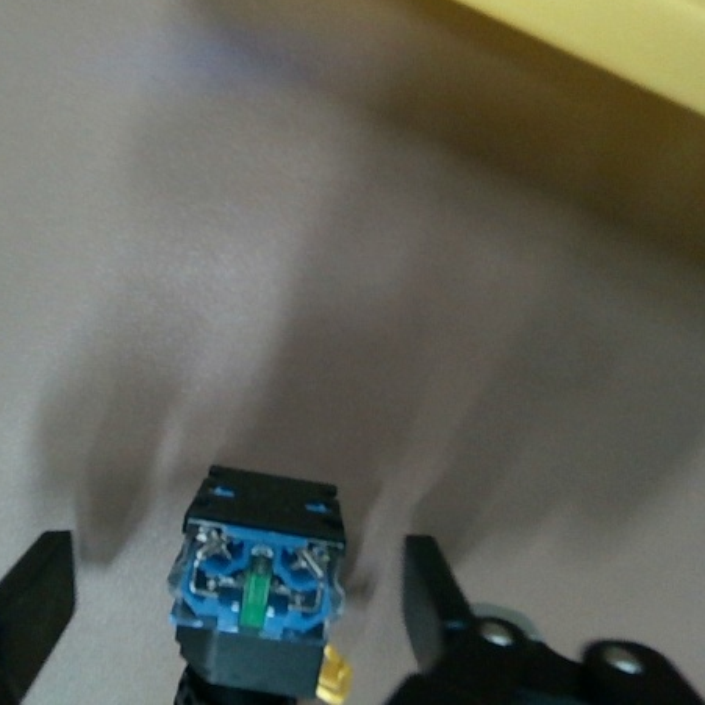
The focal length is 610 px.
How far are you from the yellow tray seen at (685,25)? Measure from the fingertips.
About 15.0cm
